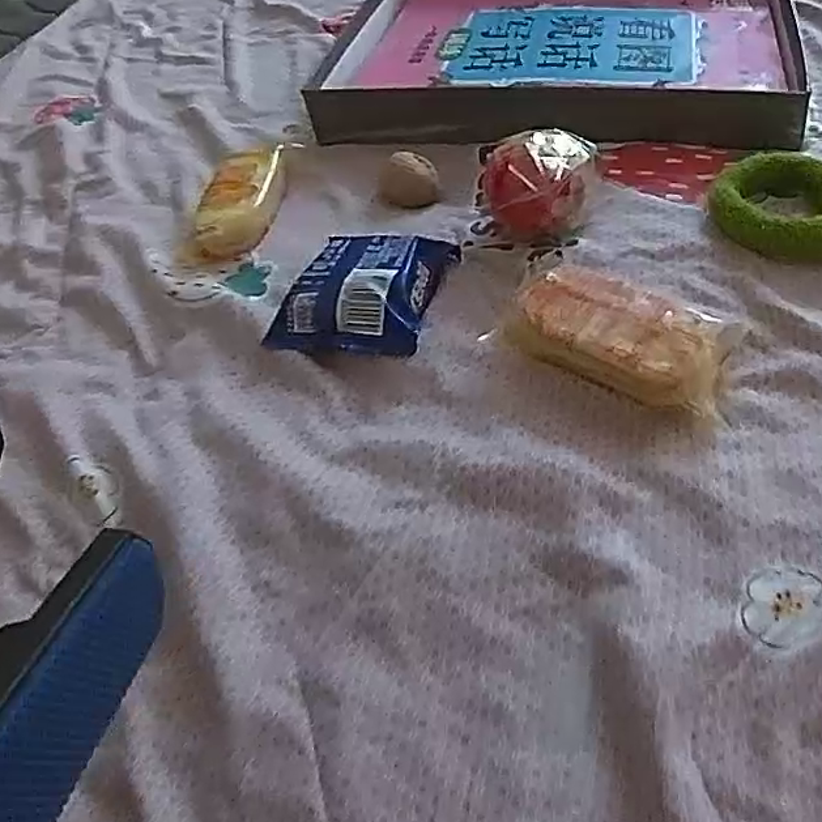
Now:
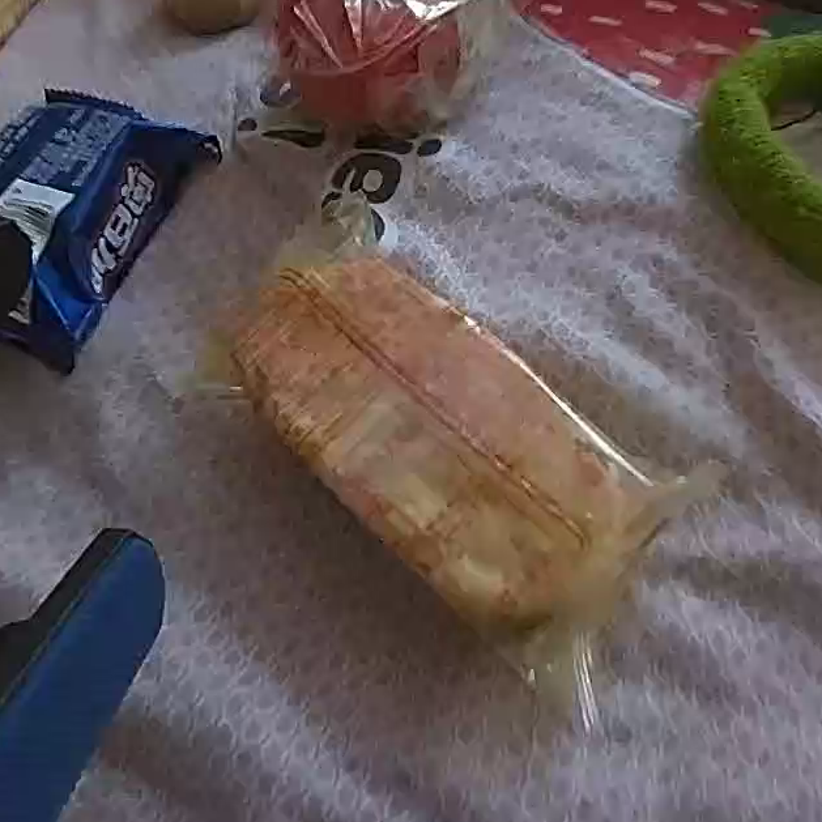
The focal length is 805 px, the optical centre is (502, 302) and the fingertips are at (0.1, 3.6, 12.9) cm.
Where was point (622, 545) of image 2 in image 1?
[716, 346]
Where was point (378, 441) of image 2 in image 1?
[599, 328]
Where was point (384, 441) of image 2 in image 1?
[602, 328]
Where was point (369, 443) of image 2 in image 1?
[596, 330]
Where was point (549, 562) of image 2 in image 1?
[686, 353]
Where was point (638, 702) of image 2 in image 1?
[740, 433]
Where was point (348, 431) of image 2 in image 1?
[585, 327]
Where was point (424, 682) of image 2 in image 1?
[638, 436]
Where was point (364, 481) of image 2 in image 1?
[598, 342]
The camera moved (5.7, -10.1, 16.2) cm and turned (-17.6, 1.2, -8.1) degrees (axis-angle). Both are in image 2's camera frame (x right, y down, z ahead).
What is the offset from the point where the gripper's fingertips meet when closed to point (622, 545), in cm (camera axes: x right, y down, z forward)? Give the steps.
Match in image 1: (716, 346)
Lens distortion: small
Corrected for the turn = (716, 346) rotated by (17.6, -1.2, 8.1) degrees = (712, 125)
Disparity in y = 125 - 545 = -420 px
Pixels from centre = 125 - 302 = -177 px
Depth = (focal length * move down - pixels from centre * move ahead) / disparity = (805 * (-10.1) - (-177) * 16.2) / (-420) = (-8130.5 - (-2867.4)) / (-420) = -5263.1 / (-420) = 12.5 cm
Right of the camera = (x - centre x) * depth / focal length = (622 - 502) * 12.5 / 805 = 1.9 cm
Down from the camera = (y - centre y) * depth / focal length = (545 - 302) * 12.5 / 805 = 3.8 cm
From the fingertips = (right, down, depth) - fingertips = (1.9, 3.8, 12.5) - (0.1, 3.6, 12.9) = (1.8, 0.2, -0.4) cm
Between the fingers? yes
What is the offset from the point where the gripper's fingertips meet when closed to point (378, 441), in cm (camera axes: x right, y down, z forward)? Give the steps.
Match in image 1: (599, 328)
Lens distortion: small
Corrected for the turn = (599, 328) rotated by (17.6, -1.2, 8.1) degrees = (598, 89)
Disparity in y = 89 - 441 = -352 px
Pixels from centre = 89 - 302 = -213 px
Depth = (focal length * move down - pixels from centre * move ahead) / disparity = (805 * (-10.1) - (-213) * 16.2) / (-352) = (-8130.5 - (-3450.6)) / (-352) = -4679.9 / (-352) = 13.3 cm
Right of the camera = (x - centre x) * depth / focal length = (378 - 502) * 13.3 / 805 = -2.0 cm
Down from the camera = (y - centre y) * depth / focal length = (441 - 302) * 13.3 / 805 = 2.3 cm
From the fingertips = (right, down, depth) - fingertips = (-2.0, 2.3, 13.3) - (0.1, 3.6, 12.9) = (-2.1, -1.3, 0.4) cm
Between the fingers? maybe
